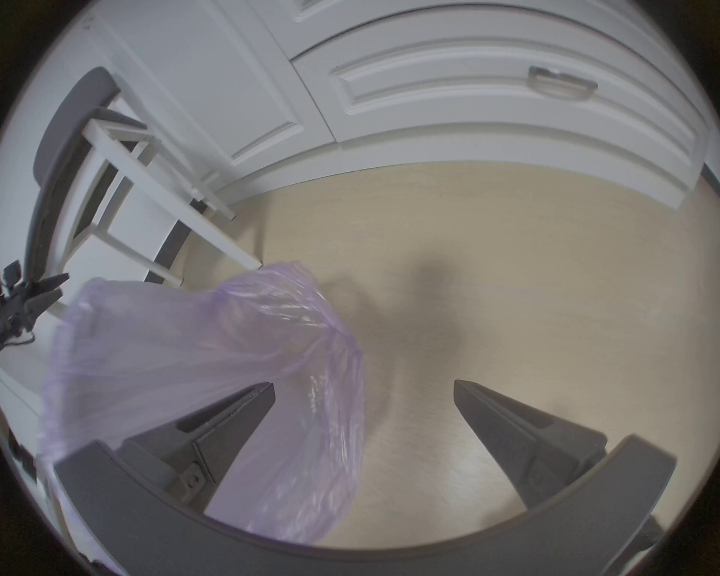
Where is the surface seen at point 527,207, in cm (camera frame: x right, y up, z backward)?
(25.0, 12.0, -22.0)

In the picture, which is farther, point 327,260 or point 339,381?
point 327,260

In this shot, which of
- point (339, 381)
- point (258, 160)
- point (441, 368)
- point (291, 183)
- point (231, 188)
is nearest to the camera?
point (441, 368)

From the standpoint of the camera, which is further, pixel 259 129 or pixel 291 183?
pixel 291 183

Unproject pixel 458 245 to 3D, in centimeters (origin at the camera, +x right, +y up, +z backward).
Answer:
(13.3, 5.8, -24.2)

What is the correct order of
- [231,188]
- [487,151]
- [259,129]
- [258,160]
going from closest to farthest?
[487,151]
[259,129]
[258,160]
[231,188]

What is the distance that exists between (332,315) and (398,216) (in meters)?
0.187

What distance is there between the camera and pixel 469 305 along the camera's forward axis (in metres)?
0.206

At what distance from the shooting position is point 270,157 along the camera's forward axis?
0.410 m

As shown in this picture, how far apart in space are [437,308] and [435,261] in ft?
0.212

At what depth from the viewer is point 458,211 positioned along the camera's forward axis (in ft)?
0.867

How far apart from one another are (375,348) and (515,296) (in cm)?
17.8

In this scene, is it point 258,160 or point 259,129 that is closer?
point 259,129

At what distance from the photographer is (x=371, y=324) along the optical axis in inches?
9.64

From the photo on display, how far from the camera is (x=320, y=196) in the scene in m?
0.419

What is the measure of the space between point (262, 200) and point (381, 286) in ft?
1.718

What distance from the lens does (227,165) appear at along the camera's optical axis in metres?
0.460

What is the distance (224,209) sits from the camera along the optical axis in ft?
1.827

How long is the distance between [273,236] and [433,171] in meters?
0.368

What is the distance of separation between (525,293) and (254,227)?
597 mm

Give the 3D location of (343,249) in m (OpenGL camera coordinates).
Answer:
(-0.026, 0.064, -0.317)

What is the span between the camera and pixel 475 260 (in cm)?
22.5

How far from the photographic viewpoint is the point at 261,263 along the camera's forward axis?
393 millimetres
